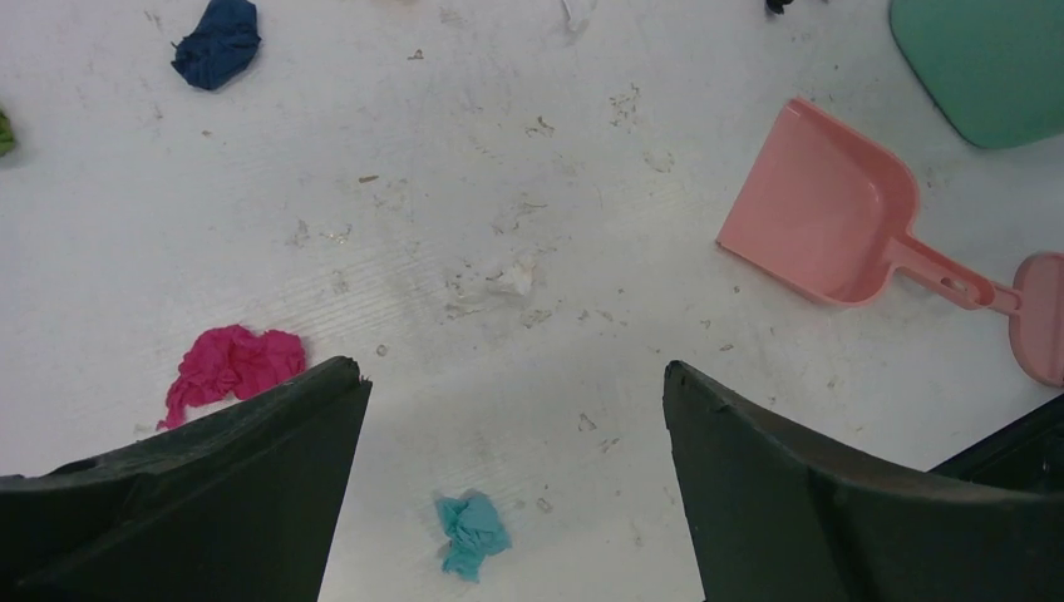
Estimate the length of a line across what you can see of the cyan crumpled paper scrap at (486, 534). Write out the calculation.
True span ≈ 3.6 cm
Edge pixels: (449, 538), (507, 532)
Span in pixels = √((507 − 449)² + (538 − 532)²) = 58 px
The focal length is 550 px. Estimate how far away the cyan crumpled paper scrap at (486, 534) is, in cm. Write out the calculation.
Distance from the camera = focal length × true span / span in pixels = 550 × 3.6 / 58 = 34.1 cm
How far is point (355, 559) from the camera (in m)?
0.322
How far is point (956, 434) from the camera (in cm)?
44.6
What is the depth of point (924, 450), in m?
0.436
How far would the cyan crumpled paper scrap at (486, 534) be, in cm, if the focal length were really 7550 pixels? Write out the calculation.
Distance from the camera = focal length × true span / span in pixels = 7550 × 3.6 / 58 = 468.6 cm
